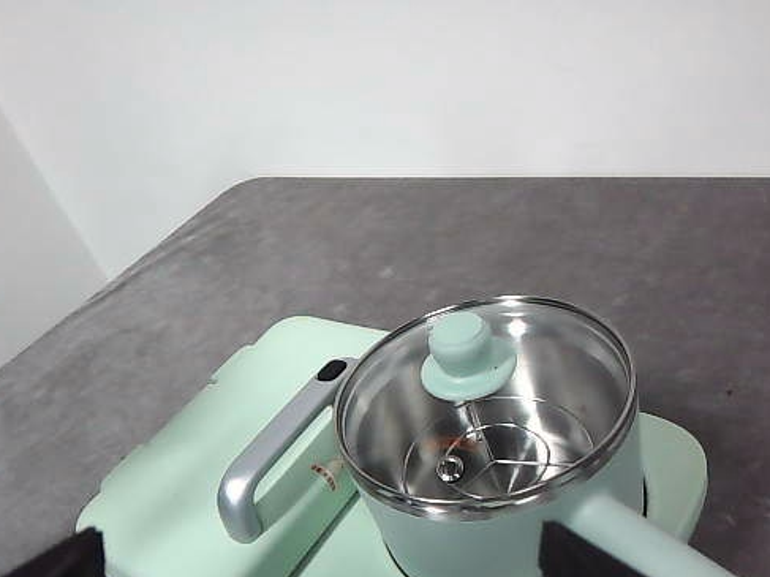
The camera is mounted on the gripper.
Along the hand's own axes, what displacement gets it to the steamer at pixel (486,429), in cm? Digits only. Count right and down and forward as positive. +9.0, +9.6, +25.0
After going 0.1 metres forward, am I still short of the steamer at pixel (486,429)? Yes
